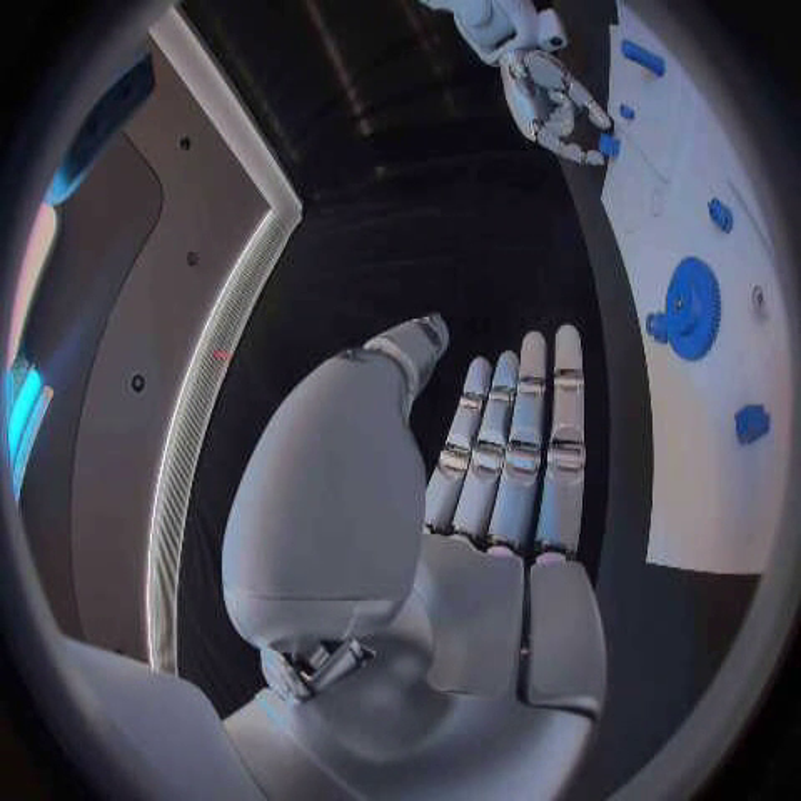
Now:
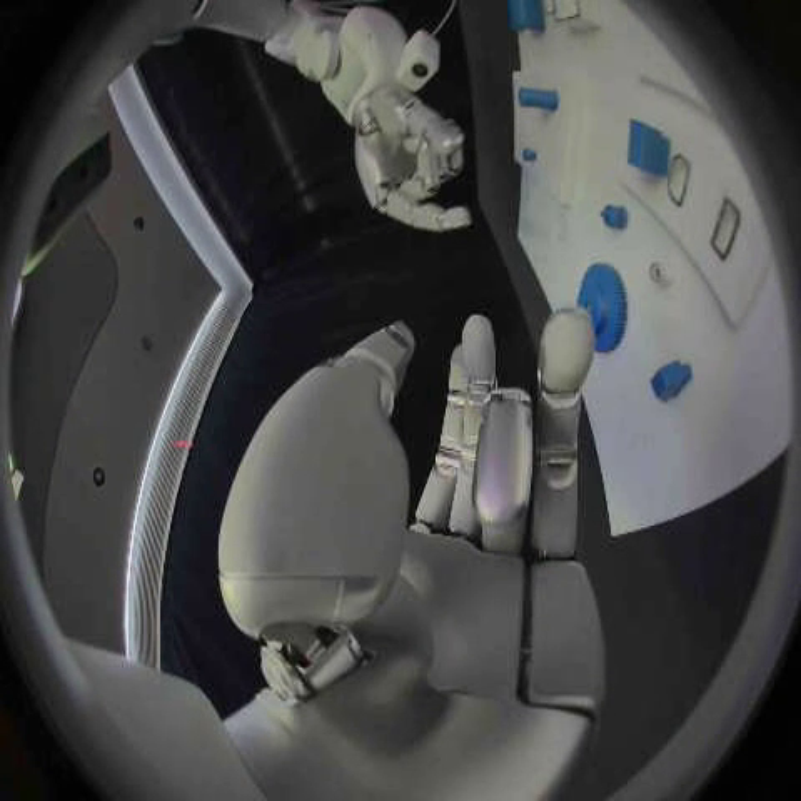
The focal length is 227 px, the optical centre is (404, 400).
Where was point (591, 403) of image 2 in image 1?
[659, 408]
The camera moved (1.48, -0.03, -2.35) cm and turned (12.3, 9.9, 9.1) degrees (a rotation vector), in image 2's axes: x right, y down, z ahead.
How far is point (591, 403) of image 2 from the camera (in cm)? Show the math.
In image 1: (659, 408)
Lens distortion: too large to triangulate
Depth ≈ 18.7 cm
